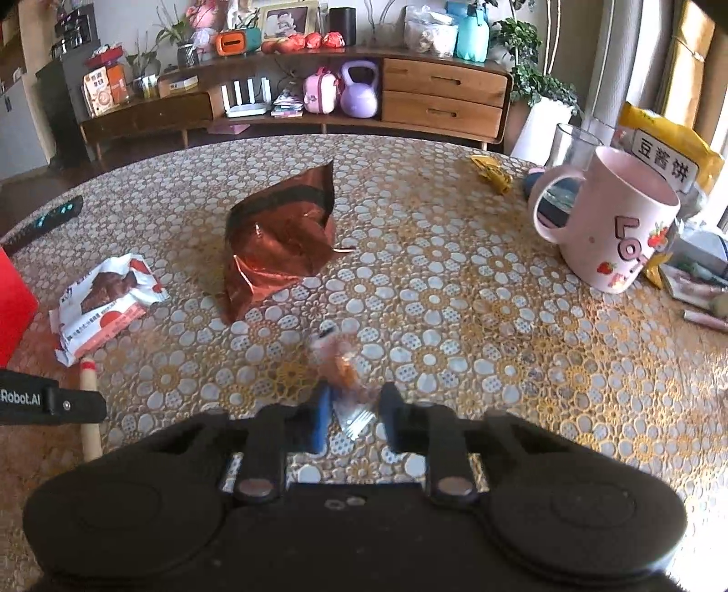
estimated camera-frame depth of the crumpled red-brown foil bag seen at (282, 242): 18.3 centimeters
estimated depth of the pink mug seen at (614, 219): 17.8 centimeters
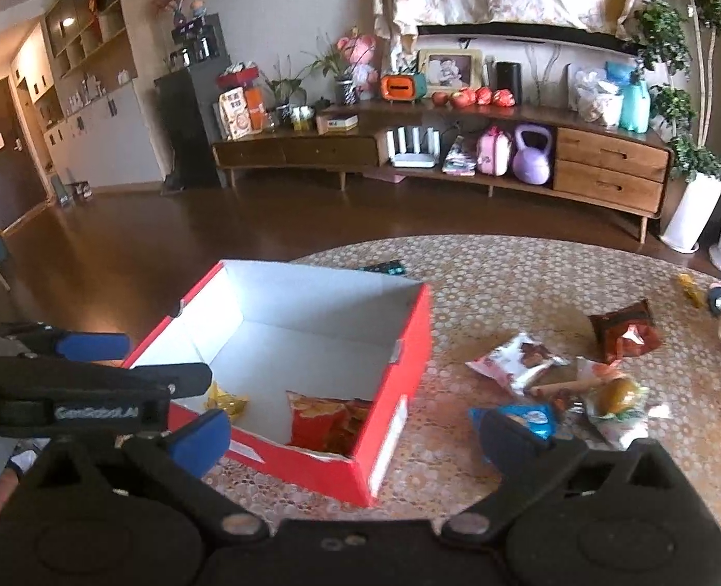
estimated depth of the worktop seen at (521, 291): 52.9 centimeters
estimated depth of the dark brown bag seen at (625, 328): 37.3 centimeters
